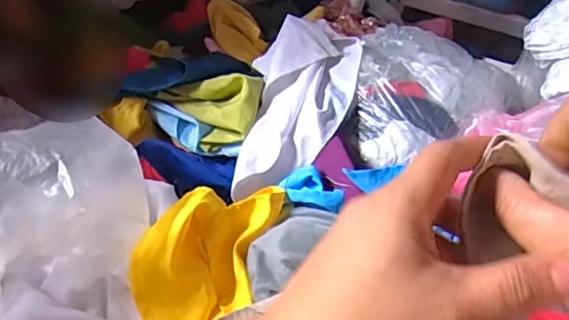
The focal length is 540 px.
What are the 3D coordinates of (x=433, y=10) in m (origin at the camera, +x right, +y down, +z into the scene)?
(0.369, -0.370, 1.346)

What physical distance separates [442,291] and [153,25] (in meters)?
1.294

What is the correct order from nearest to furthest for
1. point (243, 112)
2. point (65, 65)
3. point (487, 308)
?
point (487, 308), point (243, 112), point (65, 65)

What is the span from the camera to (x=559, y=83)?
32.86 inches

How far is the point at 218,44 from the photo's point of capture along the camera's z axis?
1.069 meters

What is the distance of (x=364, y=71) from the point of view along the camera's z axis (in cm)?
85.8

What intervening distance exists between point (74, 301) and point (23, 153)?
0.605 feet

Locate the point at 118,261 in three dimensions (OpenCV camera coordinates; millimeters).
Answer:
(-203, 124, 658)

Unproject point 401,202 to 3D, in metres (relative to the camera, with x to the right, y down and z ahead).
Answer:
(0.049, 0.018, 0.227)

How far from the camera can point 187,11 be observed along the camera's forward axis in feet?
3.976

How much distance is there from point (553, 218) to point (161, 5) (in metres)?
1.319

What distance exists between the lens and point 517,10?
1239mm

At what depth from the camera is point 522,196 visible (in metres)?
0.244

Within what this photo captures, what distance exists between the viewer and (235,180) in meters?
0.753

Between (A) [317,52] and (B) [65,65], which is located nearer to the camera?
(A) [317,52]

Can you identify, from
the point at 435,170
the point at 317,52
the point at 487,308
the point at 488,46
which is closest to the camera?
the point at 487,308

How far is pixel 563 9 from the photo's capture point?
0.913m

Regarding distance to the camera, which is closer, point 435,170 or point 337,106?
point 435,170

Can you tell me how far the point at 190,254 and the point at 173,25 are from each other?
0.729 meters

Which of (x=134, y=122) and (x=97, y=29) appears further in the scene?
(x=97, y=29)

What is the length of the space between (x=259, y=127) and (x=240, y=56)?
11.89 inches

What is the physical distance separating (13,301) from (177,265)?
0.600 feet

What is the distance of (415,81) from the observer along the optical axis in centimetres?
84.0
